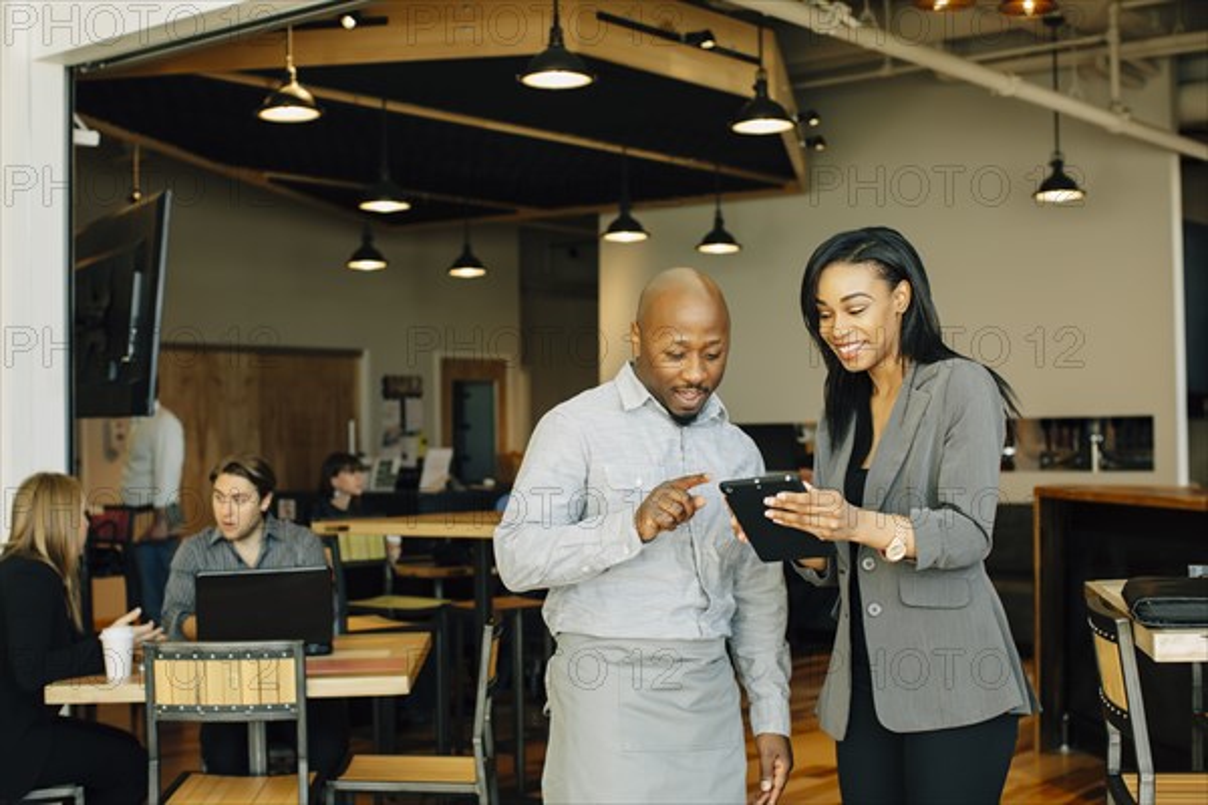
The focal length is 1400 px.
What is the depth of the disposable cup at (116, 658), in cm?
386.7
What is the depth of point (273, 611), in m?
3.838
